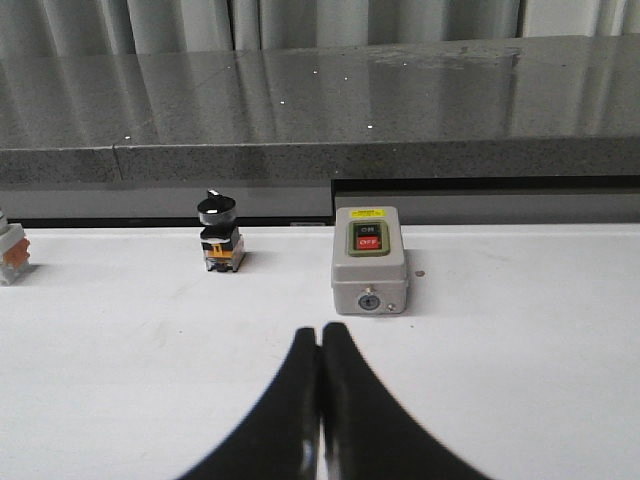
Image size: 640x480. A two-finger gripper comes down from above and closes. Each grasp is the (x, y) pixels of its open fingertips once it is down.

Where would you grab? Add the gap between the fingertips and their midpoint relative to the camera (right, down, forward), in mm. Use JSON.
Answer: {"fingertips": [[322, 262], [414, 262]], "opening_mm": 79, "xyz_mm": [44, 29, 423]}

